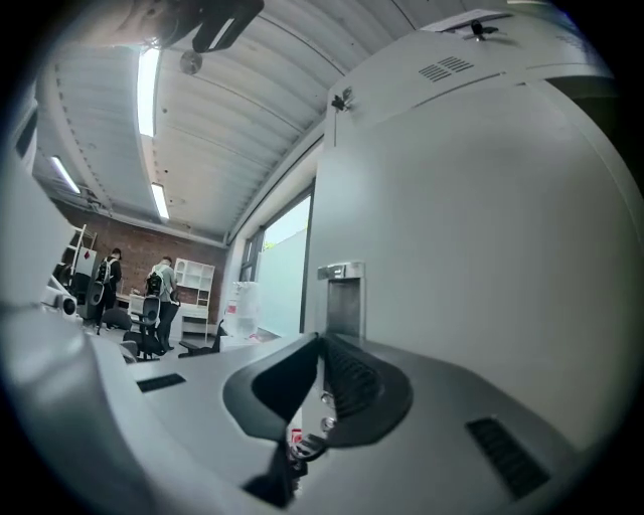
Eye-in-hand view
Verify: the spot at pixel <305, 197> has smaller depth from the camera than the spot at pixel <245, 258>. Reply YES or NO.
Answer:
YES.
The spot at pixel <195, 259> vs the spot at pixel <279, 302>, which is nearer the lens?
Answer:
The spot at pixel <279, 302>.
Based on this photo, what's the distance between the spot at pixel <238, 259> and the spot at pixel <195, 259>? Answer in m.
Answer:
1.34 metres.
I'm checking: the spot at pixel <208, 229> further than 2 metres from the camera? Reply YES or NO.
Answer:
YES.
